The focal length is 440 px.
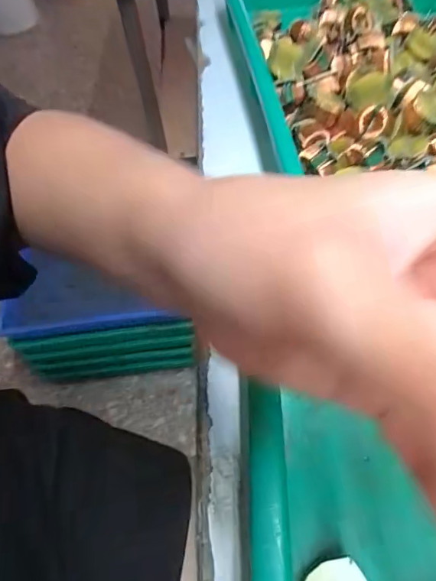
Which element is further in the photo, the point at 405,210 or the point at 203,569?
the point at 203,569

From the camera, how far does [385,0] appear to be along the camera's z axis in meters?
0.42

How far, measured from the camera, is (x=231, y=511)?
230mm

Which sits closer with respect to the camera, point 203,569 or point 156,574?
point 203,569

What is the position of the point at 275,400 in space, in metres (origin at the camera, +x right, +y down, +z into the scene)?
(0.024, 0.043, 0.172)

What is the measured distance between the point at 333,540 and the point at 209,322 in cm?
16.4

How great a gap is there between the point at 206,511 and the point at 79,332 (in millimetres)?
687

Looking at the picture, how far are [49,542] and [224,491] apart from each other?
0.18 m

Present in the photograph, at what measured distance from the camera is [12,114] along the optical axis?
9.80 inches

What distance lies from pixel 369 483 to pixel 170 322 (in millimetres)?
653

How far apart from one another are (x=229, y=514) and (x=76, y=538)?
0.17 metres

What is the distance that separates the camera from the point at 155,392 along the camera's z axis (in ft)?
3.35

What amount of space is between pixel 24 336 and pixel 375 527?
0.78 m

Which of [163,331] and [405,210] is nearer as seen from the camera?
[405,210]

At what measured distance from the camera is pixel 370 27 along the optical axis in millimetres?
374

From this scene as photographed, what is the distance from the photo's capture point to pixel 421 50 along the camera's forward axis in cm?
36.5

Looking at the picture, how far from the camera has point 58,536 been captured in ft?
1.10

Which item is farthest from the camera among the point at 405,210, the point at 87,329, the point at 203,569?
the point at 87,329

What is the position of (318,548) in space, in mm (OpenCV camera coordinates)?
(48, 121, 207)

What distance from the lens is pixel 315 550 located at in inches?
8.12

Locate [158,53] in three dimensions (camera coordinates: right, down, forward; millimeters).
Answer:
(-171, -712, 1302)

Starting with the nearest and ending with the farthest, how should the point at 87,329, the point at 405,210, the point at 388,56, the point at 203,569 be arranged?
the point at 405,210 → the point at 203,569 → the point at 388,56 → the point at 87,329

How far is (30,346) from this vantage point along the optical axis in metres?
0.90
